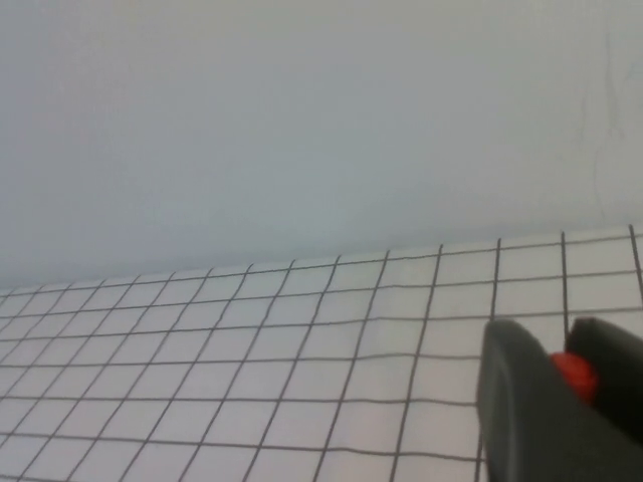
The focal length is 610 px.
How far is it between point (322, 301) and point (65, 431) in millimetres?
231

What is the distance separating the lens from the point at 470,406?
38.3cm

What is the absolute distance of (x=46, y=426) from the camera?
0.50m

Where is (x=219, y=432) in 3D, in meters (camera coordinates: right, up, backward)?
(-0.066, -0.130, -0.430)

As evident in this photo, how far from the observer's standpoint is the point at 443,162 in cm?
48.6

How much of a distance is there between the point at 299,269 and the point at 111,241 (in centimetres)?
22.4

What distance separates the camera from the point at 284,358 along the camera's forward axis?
0.47 meters

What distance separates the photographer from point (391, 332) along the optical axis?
18.06 inches

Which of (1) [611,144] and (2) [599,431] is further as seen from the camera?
(1) [611,144]

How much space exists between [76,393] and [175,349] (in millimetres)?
91

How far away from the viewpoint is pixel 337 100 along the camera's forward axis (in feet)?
1.58

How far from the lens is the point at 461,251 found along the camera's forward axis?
1.697 feet

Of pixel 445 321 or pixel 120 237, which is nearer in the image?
pixel 445 321

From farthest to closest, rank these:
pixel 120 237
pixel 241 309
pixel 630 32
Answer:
pixel 120 237 > pixel 241 309 > pixel 630 32

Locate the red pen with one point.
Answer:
(575, 375)

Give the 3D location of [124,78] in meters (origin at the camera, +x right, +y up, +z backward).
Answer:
(-0.163, 0.146, -0.527)

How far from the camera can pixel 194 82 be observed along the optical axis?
50.9 centimetres

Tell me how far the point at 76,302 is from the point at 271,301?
0.855ft
